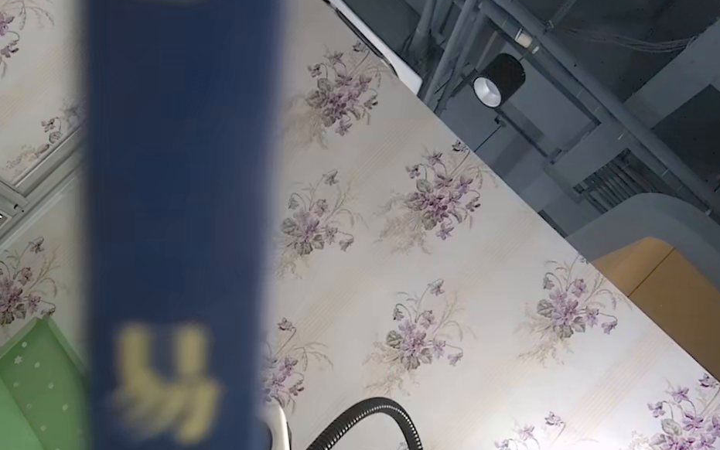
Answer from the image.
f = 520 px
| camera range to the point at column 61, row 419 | 484mm |
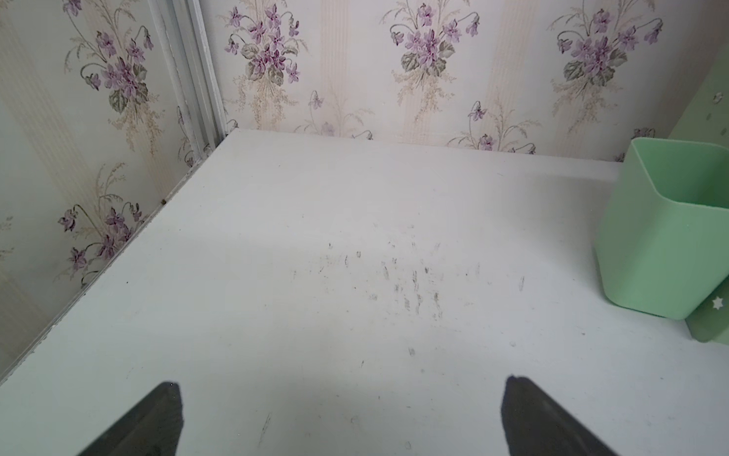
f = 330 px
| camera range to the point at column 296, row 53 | 464mm |
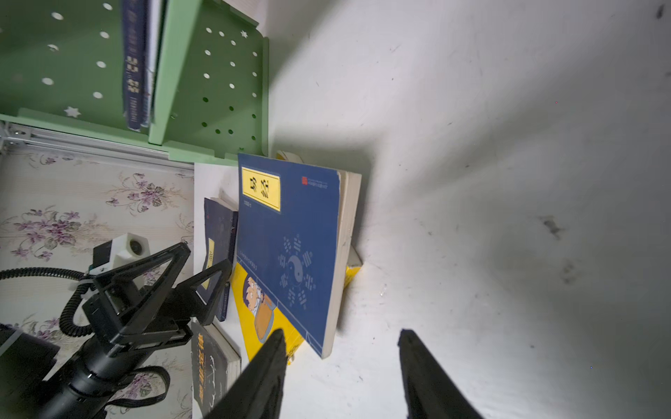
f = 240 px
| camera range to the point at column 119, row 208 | 643mm |
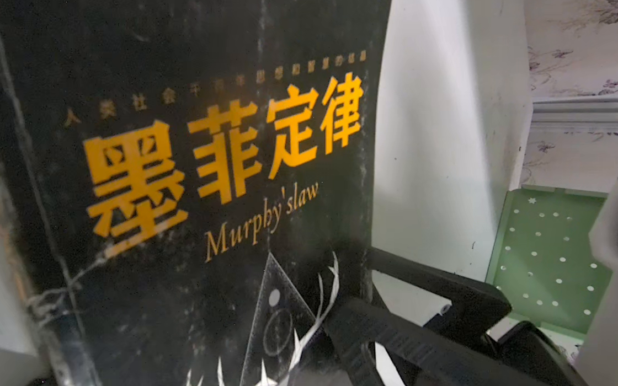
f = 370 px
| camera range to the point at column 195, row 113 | 92mm |
